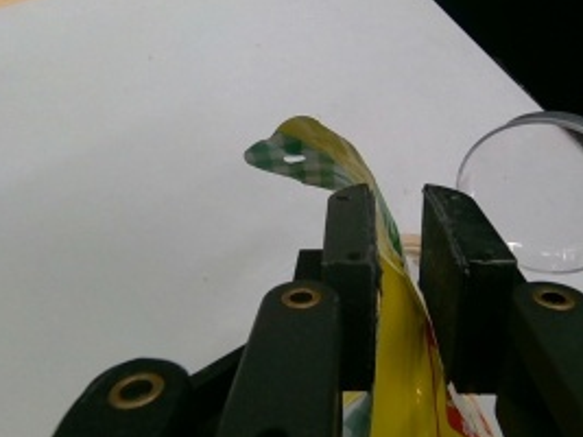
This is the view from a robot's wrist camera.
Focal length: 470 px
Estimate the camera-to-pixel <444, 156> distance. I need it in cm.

39.5

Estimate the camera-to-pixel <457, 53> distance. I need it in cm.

45.7

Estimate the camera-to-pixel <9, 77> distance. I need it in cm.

31.4

